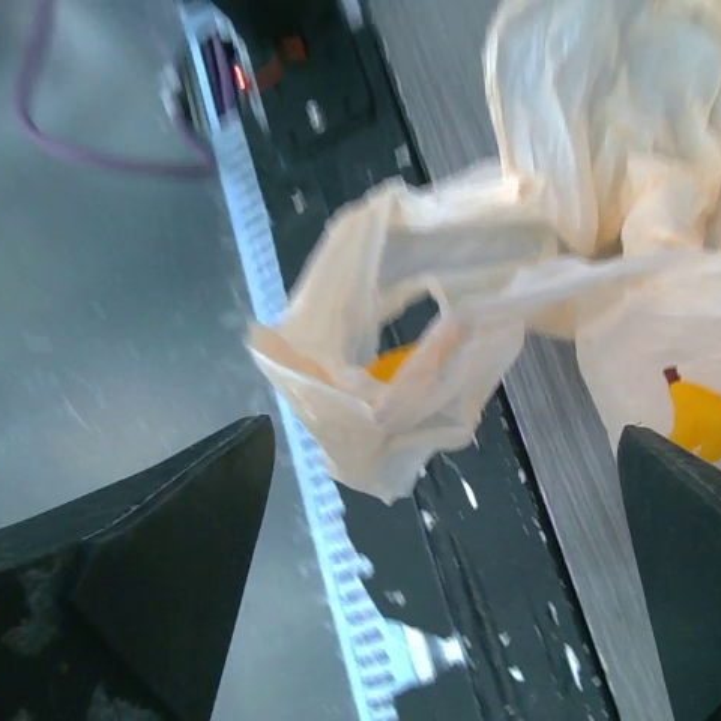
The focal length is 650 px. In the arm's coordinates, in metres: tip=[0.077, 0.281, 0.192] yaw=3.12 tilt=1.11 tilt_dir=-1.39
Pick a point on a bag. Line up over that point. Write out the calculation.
Bag: at (398, 376)
Spot straight below the gripper: (585, 465)
Offset right in the picture ≈ -0.014 m
Offset up in the picture ≈ 0.017 m
Picture right, in the arm's axes = (cos(yaw), sin(yaw)) = (cos(3.12), sin(3.12)) = (-1.000, 0.022)
Picture up, in the arm's axes = (-sin(yaw), cos(yaw)) = (-0.022, -1.000)
Move = offset right × picture right + offset up × picture up = -0.014 × (-1.000, 0.022) + 0.017 × (-0.022, -1.000) = (0.014, -0.017) m
New position = tip + move = (0.077, 0.281) + (0.014, -0.017) = (0.091, 0.264) m
Length of the move = √(0.014² + (-0.017)²) = 0.022 m
Lined up to begin with (within 0.02 m)? 0.022 ≥ 0.02, so no
